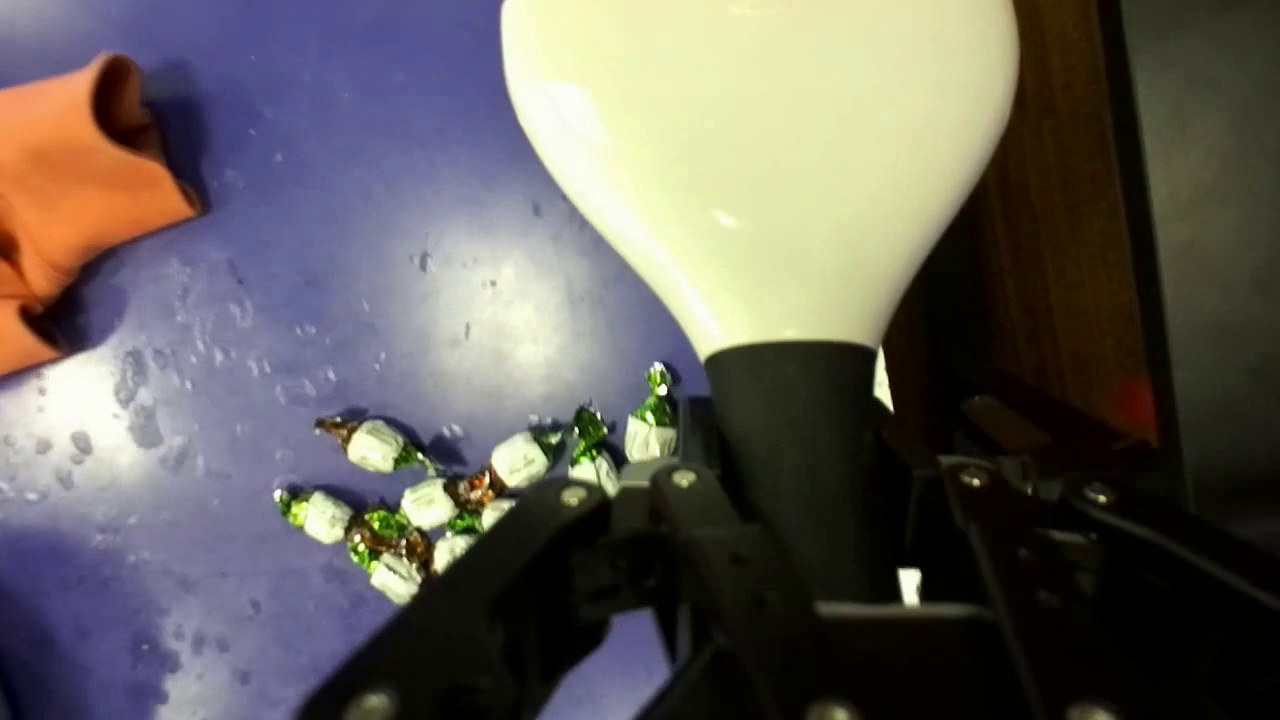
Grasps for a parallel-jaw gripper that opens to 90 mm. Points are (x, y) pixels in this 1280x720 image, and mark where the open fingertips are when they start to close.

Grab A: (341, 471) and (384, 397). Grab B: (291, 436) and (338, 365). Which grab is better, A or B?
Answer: A

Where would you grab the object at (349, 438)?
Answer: [[350, 479], [384, 399]]

